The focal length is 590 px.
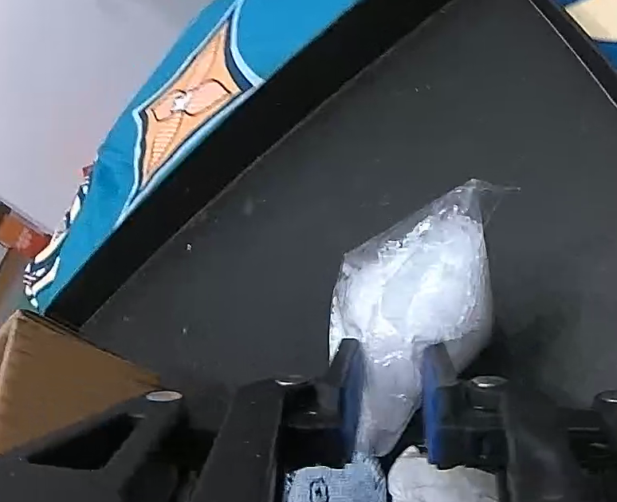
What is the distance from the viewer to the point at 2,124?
1.352m

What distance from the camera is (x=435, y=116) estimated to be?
246 millimetres

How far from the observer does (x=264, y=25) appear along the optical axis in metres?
0.462

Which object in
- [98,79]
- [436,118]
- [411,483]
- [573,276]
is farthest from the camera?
[98,79]

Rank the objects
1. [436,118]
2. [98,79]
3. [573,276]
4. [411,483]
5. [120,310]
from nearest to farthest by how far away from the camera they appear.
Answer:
[411,483] → [573,276] → [436,118] → [120,310] → [98,79]

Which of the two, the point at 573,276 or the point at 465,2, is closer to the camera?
the point at 573,276

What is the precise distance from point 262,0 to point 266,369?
0.363 meters

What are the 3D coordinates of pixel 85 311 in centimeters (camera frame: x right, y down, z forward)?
(-17.0, 4.7, 43.0)

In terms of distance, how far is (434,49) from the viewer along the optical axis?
0.268 metres

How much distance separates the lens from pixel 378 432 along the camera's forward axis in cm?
13.5

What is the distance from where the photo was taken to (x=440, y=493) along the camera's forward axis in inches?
5.13

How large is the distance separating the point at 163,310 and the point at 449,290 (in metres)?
0.253

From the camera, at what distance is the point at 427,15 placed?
0.923ft

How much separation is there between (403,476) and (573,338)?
65 mm

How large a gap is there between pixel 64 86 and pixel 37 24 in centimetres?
18.0

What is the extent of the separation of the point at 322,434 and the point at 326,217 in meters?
0.180

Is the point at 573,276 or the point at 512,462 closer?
the point at 512,462

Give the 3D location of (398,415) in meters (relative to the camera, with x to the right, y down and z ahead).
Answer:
(0.020, 0.038, 0.131)

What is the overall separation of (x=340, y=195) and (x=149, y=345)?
0.154 m

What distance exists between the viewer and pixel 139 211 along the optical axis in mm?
368

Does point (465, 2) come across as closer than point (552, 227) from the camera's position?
No

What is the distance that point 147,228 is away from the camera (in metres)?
0.377

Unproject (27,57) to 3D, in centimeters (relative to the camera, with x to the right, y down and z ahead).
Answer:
(-72.9, -47.0, 133.6)
